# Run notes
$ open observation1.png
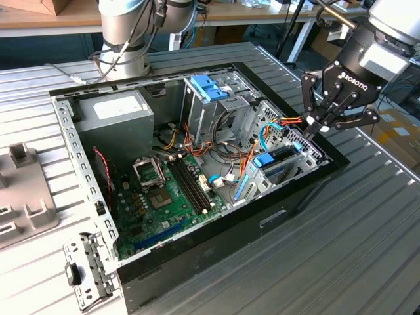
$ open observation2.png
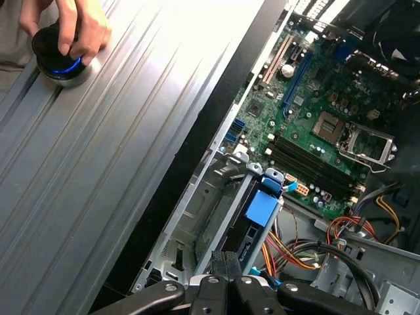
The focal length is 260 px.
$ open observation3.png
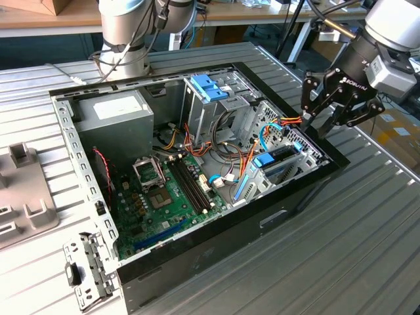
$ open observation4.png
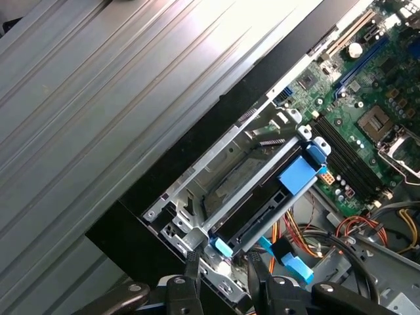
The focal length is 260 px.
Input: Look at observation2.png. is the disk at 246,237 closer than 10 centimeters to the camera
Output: no
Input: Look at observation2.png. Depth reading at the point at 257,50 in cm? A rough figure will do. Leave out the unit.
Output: 22
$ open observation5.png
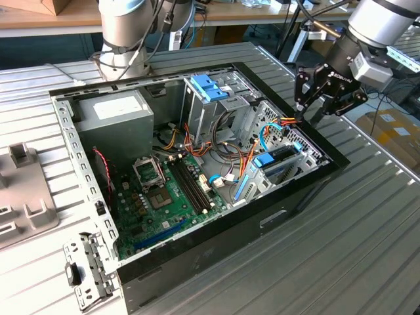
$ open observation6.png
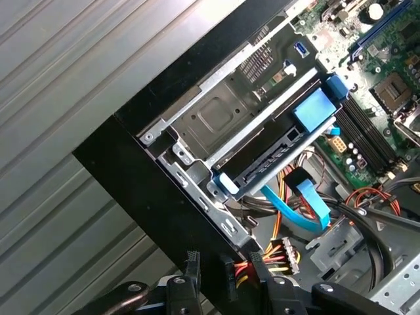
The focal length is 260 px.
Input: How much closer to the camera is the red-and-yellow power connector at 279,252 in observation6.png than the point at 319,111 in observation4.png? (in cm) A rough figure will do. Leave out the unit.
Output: 16
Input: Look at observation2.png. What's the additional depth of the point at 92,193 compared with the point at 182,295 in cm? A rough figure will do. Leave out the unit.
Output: 27
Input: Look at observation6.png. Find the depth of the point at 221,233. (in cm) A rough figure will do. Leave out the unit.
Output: 17
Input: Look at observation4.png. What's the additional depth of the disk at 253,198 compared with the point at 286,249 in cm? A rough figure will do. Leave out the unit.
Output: 4
